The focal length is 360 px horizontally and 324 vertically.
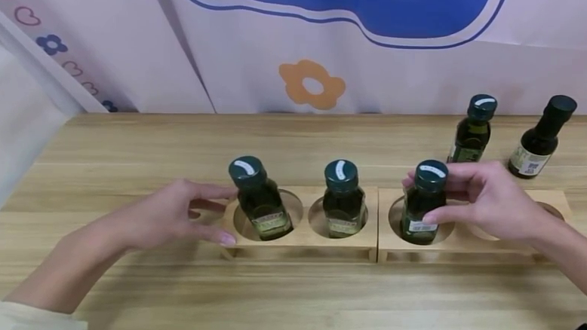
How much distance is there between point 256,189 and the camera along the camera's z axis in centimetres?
37.8

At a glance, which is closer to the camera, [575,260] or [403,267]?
[575,260]

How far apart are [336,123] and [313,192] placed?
20.4cm

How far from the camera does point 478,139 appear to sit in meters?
0.415

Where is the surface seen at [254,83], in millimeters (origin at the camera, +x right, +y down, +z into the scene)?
(-57, -141, 602)

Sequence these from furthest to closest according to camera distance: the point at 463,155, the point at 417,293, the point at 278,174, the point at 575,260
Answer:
the point at 278,174 > the point at 463,155 > the point at 417,293 > the point at 575,260

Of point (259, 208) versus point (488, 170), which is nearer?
point (488, 170)

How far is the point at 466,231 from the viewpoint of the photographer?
374 millimetres

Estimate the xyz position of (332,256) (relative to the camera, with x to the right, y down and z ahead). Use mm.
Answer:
(46, 124, 437)

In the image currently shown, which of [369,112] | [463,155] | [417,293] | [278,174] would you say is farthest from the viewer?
[369,112]

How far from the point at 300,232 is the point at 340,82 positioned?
0.276 meters

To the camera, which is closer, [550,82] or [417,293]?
[417,293]

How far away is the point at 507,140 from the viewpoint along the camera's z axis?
1.711ft

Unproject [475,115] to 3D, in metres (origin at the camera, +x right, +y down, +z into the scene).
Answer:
(0.215, -0.068, 0.403)

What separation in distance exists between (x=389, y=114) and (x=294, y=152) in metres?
0.179

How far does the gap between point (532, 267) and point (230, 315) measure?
358mm

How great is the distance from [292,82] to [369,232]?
304 millimetres

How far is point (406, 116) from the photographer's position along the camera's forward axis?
1.944 ft

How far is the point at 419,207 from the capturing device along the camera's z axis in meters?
0.357

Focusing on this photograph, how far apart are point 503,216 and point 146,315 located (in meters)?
0.397

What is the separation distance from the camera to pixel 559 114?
0.382 m

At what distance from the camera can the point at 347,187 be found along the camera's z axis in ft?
1.146

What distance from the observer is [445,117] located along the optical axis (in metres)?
0.582
